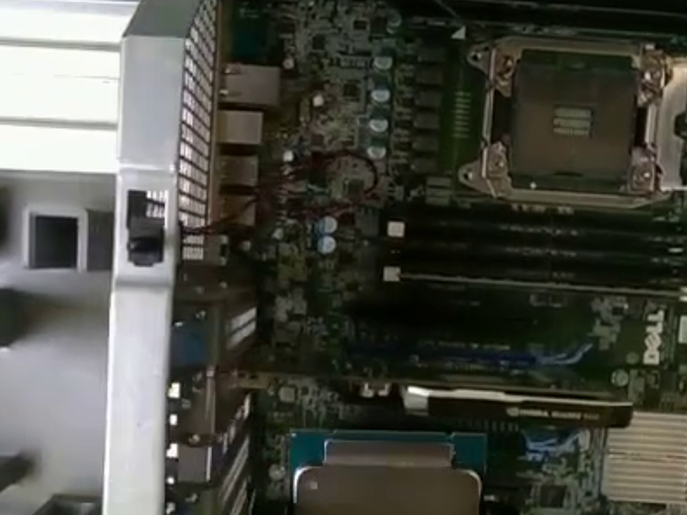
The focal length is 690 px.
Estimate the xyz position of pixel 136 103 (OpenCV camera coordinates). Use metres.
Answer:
(-0.054, -0.040, 0.182)

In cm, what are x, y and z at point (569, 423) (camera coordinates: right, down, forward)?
(8.9, 6.5, 26.5)

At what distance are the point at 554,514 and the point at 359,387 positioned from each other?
5.47 inches

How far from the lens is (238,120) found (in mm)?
305

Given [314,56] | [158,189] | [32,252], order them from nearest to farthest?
[158,189] → [32,252] → [314,56]

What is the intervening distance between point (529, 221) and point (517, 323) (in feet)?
0.163

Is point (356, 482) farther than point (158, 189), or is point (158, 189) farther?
point (158, 189)

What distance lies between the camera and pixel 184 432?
223 mm

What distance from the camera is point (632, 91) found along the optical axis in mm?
331

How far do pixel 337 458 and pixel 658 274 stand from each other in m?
0.238

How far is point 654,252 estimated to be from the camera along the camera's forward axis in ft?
1.089

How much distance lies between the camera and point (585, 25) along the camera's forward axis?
333 mm

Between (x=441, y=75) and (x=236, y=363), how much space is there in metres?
0.165

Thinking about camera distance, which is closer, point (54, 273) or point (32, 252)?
point (32, 252)

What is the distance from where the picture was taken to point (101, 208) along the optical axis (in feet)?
1.148

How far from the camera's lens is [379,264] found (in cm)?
33.2

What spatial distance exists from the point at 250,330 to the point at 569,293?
0.155 metres

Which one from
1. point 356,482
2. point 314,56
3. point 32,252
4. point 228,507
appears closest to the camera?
point 356,482

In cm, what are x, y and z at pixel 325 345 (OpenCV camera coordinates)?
(-0.9, 4.4, 33.3)

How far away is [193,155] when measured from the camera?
0.862 ft

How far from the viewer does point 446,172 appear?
1.092 feet

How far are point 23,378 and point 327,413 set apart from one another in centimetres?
16.0
